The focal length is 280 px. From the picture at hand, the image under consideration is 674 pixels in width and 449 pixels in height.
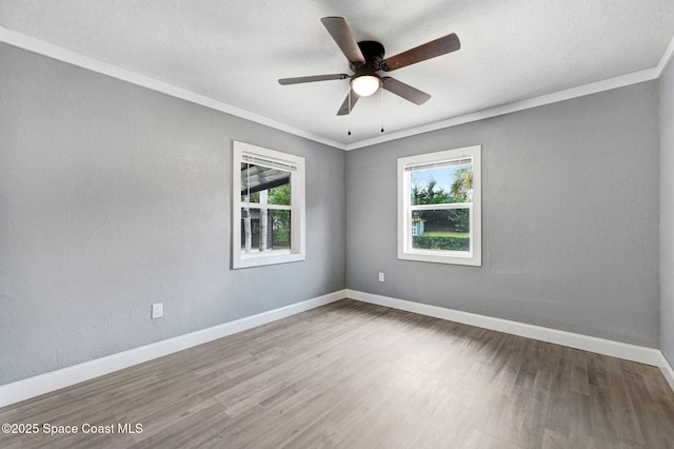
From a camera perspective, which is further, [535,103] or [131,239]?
[535,103]

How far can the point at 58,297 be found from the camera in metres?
2.12

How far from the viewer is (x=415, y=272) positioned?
12.8 ft

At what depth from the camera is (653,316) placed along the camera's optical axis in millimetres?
2422

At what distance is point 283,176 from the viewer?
12.9ft

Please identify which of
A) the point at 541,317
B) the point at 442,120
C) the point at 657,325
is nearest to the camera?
the point at 657,325

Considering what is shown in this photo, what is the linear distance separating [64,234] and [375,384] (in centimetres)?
264

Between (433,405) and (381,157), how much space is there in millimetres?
3262

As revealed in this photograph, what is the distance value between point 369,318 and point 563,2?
132 inches

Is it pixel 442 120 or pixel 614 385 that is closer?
pixel 614 385

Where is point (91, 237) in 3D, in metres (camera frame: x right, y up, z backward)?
(-1.98, -0.11, -2.27)

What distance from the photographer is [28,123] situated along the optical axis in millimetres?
2020

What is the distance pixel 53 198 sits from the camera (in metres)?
2.11

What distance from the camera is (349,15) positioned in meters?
1.81

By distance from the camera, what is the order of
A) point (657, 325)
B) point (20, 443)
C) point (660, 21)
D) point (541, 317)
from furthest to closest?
point (541, 317) > point (657, 325) > point (660, 21) > point (20, 443)

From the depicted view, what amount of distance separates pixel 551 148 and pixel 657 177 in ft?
2.70

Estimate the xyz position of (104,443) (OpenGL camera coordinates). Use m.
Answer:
(-1.29, -1.22, -1.57)

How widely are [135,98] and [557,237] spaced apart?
13.9 feet

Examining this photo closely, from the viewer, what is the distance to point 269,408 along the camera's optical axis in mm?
1869

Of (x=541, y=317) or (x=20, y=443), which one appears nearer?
(x=20, y=443)

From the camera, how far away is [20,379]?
6.43 feet

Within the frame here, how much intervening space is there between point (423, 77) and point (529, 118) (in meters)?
1.37

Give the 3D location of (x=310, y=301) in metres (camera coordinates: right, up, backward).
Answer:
(-0.39, -1.11, -4.04)
